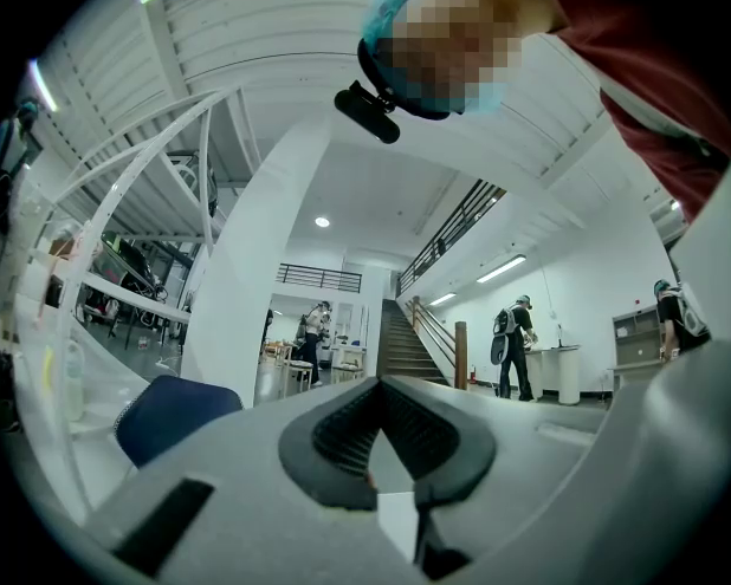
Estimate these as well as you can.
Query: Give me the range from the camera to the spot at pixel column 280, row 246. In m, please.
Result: About 0.845 m.
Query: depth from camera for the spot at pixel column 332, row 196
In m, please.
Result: About 5.317 m.
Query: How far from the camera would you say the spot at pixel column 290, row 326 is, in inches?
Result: About 248.7 in.
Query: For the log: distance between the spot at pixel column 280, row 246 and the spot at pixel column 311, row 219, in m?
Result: About 6.229 m.
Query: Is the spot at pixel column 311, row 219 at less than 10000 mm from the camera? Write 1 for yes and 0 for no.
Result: 1
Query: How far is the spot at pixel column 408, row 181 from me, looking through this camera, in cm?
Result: About 463.8 cm.
